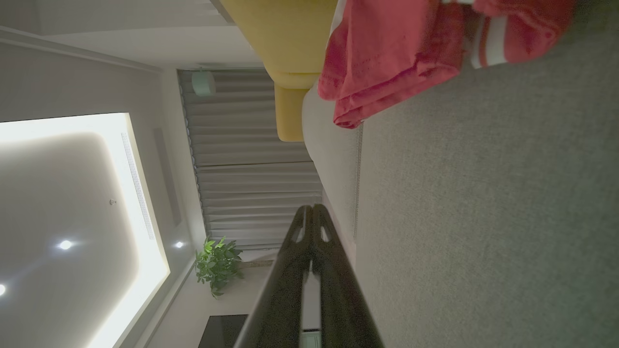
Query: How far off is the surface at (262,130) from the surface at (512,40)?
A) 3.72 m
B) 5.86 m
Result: A
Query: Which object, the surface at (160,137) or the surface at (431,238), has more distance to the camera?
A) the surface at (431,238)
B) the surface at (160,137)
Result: B
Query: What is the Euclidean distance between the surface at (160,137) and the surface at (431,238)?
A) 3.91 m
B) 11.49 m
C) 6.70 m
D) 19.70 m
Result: A
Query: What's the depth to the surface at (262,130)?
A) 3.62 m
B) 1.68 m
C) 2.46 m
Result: A
